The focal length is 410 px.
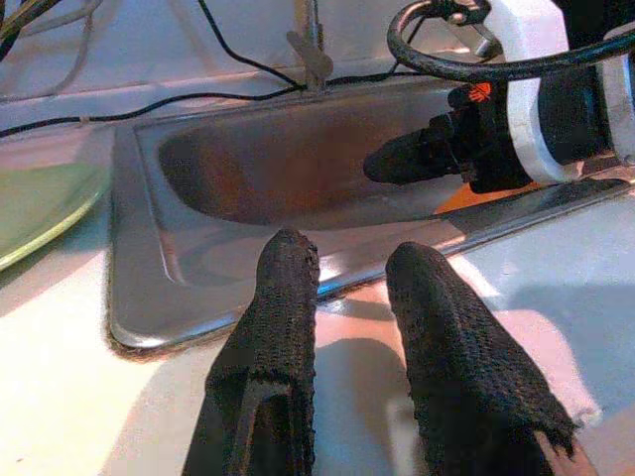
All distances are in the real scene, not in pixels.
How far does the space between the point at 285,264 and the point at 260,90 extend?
1.664 feet

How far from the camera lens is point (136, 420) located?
0.316 feet

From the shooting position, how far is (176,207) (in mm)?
214

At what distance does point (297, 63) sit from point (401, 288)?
54.2cm

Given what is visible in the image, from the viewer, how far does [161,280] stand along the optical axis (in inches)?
5.59

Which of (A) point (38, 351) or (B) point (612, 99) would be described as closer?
(A) point (38, 351)

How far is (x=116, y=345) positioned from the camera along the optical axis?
0.388 ft

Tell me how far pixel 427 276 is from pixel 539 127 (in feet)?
0.438

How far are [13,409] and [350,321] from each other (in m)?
0.091

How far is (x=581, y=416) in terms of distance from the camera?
0.303 ft

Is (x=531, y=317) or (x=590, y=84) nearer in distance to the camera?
(x=531, y=317)

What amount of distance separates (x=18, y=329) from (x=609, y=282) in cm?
19.6

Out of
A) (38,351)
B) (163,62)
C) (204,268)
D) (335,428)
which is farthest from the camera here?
(163,62)

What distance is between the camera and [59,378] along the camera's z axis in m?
0.110

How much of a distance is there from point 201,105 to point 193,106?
1.0 cm

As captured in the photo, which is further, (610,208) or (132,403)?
(610,208)

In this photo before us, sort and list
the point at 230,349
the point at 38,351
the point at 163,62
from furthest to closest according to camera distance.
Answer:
the point at 163,62, the point at 38,351, the point at 230,349

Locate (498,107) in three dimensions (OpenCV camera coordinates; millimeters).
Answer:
(84, -63, 189)

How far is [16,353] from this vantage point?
0.121 meters

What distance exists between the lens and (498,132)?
19.3 centimetres

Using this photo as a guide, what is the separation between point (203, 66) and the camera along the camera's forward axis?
1.684 feet

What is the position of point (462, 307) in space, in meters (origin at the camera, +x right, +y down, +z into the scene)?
(0.025, 0.012, 0.072)

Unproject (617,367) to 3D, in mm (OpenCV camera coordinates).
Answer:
(76, 33, 103)
